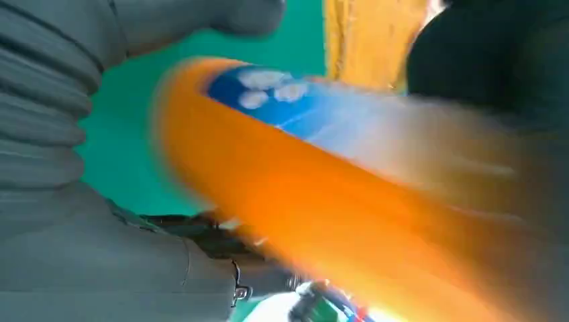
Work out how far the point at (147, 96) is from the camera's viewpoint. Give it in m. 0.250 meters.
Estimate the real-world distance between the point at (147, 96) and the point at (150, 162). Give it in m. 0.069 meters.
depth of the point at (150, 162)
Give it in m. 0.285 meters.
